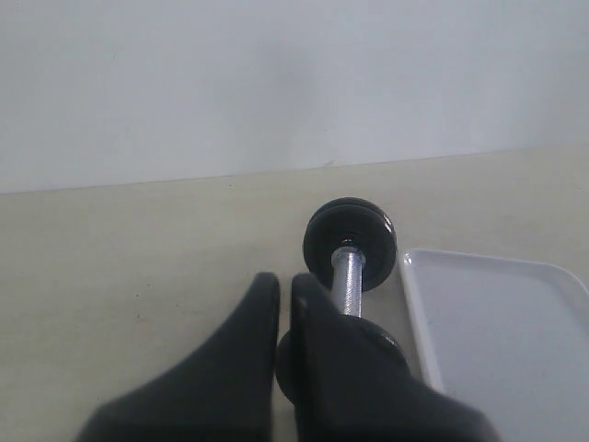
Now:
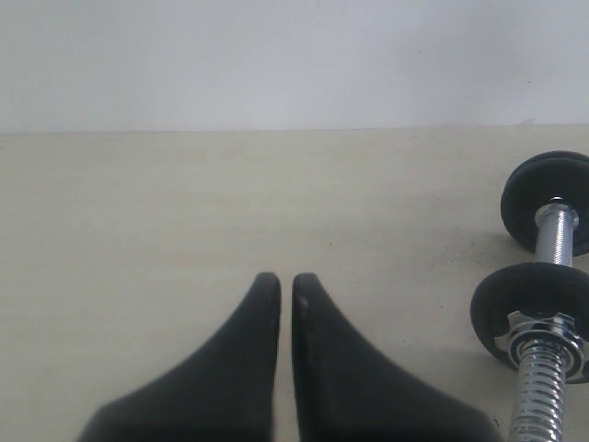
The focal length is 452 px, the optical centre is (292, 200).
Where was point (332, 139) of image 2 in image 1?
[145, 193]
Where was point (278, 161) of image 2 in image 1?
[81, 224]
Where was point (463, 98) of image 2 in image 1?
[270, 146]
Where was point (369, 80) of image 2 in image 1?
[178, 132]
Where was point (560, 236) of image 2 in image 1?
[350, 277]
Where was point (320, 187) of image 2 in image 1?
[131, 249]
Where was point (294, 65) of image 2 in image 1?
[93, 119]
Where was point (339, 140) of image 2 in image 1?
[152, 194]
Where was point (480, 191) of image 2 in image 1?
[291, 235]
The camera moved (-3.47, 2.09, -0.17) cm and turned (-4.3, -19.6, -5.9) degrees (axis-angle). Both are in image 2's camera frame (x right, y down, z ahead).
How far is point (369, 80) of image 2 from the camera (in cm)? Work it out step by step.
Match in image 1: (178, 132)
Lens distortion: small
Without the rotation = (178, 132) rotated by (4.3, 19.6, 5.9) degrees = (344, 95)
Shift in x = 344 - 369 = -25 px
Pixels from centre = 344 - 292 = 52 px
Depth = (focal length * move right - pixels from centre * move ahead) / shift = (452 * (-3.47) - 52 * (-0.17)) / (-25) = (-1568.44 - (-8.84)) / (-25) = -1559.6 / (-25) = 62.4 cm
